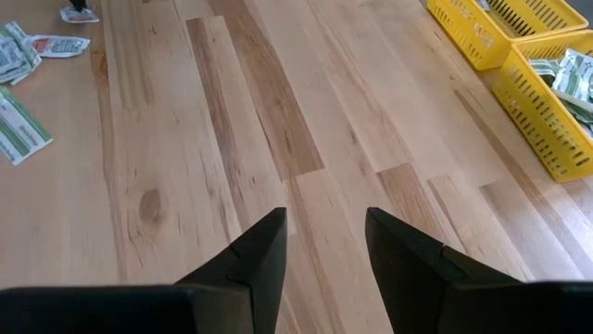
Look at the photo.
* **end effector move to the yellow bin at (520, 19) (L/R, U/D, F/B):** Right: 266 millimeters, up: 100 millimeters, forward: 330 millimeters
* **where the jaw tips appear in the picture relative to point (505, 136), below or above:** Below
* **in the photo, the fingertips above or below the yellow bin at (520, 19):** Below
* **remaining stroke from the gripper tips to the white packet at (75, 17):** 278 millimeters
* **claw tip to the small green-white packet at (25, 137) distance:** 303 millimeters
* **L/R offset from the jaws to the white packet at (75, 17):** Left: 270 millimeters
